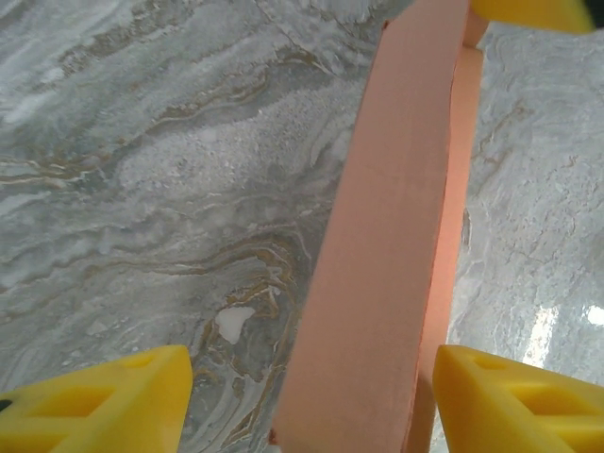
Operator: Is pixel (224, 120) in front of the box near (377, 274), as seen from the camera?
A) Yes
B) No
Robot: B
Operator: Please give distance of the box near (377, 274) from pixel (462, 291).
A) 274 millimeters
B) 136 millimeters
Robot: B
Operator: Nearer to camera: pixel (515, 403), or pixel (309, 254)?
A) pixel (515, 403)
B) pixel (309, 254)
Robot: A
